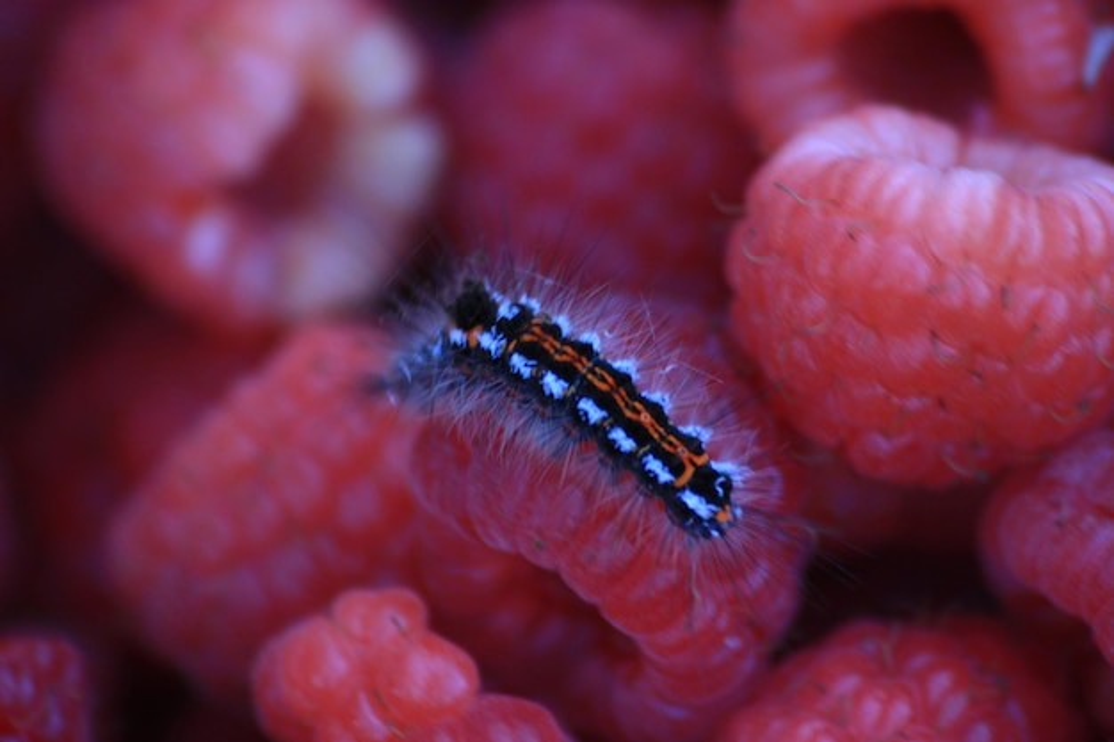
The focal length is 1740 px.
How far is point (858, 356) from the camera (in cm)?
7.7
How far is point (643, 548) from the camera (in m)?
0.078
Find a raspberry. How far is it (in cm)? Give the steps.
Pixel: (267, 508)
Opposite edges: (157, 646), (385, 340)
Apparent span = √((385 − 157)² + (646 − 340)²) = 382 px
Actual span ≈ 2.0 cm
Depth = focal length × actual span ÷ apparent span = 1740 × 2.0 ÷ 382 = 9.1 cm
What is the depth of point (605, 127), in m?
0.102
